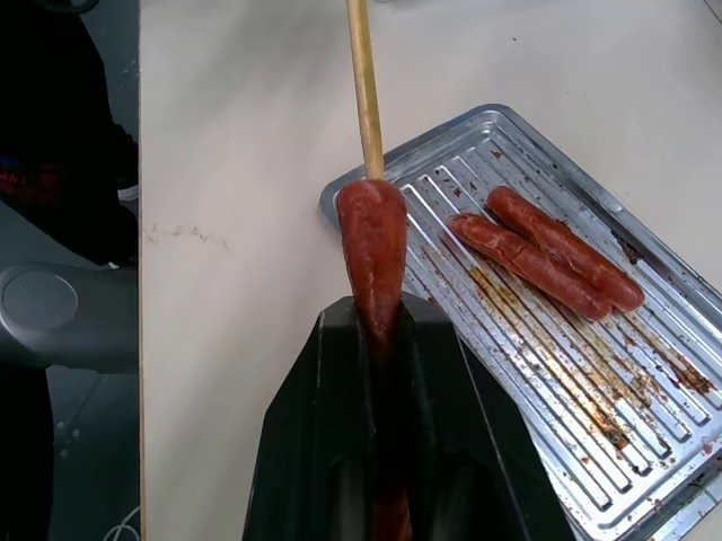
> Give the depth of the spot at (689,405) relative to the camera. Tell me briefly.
Estimated at 0.208 m.
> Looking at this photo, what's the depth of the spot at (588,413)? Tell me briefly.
It's about 0.208 m away.
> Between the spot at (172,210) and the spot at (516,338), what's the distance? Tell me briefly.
Around 0.204 m, point to point.
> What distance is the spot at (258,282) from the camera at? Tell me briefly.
The spot at (258,282) sits about 0.243 m away.
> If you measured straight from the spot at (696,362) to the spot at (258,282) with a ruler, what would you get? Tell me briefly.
Best guess: 0.225 m.
